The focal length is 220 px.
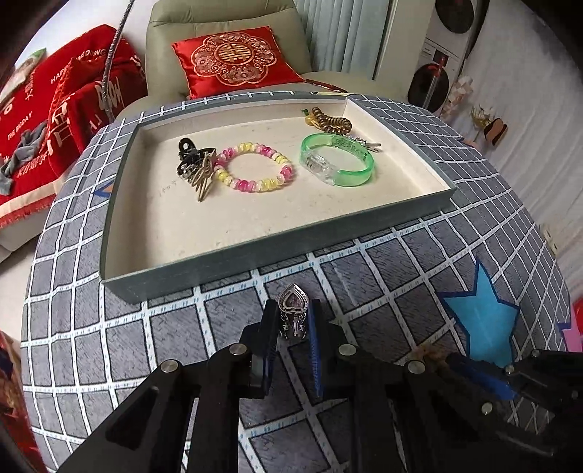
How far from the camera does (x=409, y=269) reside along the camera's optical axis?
156 millimetres

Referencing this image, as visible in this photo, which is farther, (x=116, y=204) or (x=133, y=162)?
(x=133, y=162)

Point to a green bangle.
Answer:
(337, 162)

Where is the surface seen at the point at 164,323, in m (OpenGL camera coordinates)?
(-0.080, -0.046, -0.116)

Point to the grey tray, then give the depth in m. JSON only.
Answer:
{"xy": [254, 263], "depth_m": 0.136}

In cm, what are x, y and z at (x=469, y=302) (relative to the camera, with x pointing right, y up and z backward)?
(14.8, -4.5, -14.3)

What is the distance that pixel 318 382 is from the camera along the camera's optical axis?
68 mm

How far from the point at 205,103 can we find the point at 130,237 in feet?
0.94

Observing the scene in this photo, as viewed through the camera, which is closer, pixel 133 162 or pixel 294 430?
pixel 294 430

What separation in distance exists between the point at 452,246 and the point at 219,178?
0.718 ft

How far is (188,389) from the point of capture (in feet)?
0.21

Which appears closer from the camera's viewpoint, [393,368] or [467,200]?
[393,368]

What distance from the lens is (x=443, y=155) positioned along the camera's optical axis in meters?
0.28

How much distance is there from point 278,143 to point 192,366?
22.1 cm

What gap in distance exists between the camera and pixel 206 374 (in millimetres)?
64

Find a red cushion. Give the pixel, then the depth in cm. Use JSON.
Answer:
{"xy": [233, 60], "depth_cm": 55.2}

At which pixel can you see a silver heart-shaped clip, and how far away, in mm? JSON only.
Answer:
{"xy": [292, 315], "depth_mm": 128}

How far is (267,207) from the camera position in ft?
0.56

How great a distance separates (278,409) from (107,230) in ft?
0.49

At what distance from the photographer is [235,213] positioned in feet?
0.54

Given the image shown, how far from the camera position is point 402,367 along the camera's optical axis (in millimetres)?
69
